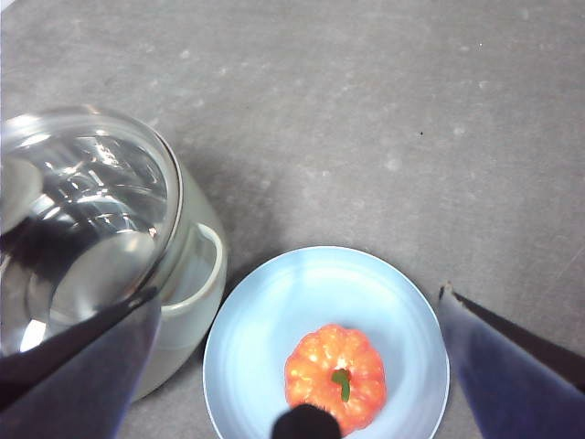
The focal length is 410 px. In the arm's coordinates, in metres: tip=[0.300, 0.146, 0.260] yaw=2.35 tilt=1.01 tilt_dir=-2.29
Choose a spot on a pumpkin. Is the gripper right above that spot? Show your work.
Pumpkin: pixel (334, 377)
Where the gripper would land: (325, 416)
Gap right in the picture: about 0.007 m
Gap up in the picture: about 0.024 m
Picture right, in the arm's axes = (cos(yaw), sin(yaw)) = (cos(2.35), sin(2.35)) = (-0.703, 0.711)
Picture up, in the arm's axes = (-sin(yaw), cos(yaw)) = (-0.711, -0.703)
Move = gap right * picture right + gap up * picture up = 0.007 * (-0.703, 0.711) + 0.024 * (-0.711, -0.703) = (-0.022, -0.012) m
Goal = tip + move = (0.300, 0.146) + (-0.022, -0.012) = (0.278, 0.134) m
Distance to move = sqrt((-0.022)^2 + (-0.012)^2) = 0.025 m
Lined up (within 0.02 m)? 0.025 >= 0.02, so no
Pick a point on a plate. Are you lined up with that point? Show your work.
Plate: pixel (265, 338)
Where the gripper would land: (325, 416)
Gap right in the picture: about -0.053 m
Gap up in the picture: about 0.074 m
Picture right, in the arm's axes = (cos(yaw), sin(yaw)) = (cos(2.35), sin(2.35)) = (-0.703, 0.711)
Picture up, in the arm's axes = (-sin(yaw), cos(yaw)) = (-0.711, -0.703)
Move = gap right * picture right + gap up * picture up = -0.053 * (-0.703, 0.711) + 0.074 * (-0.711, -0.703) = (-0.015, -0.090) m
Goal = tip + move = (0.300, 0.146) + (-0.015, -0.090) = (0.285, 0.056) m
Distance to move = sqrt((-0.015)^2 + (-0.090)^2) = 0.091 m
Lined up (within 0.02 m)? 0.091 >= 0.02, so no
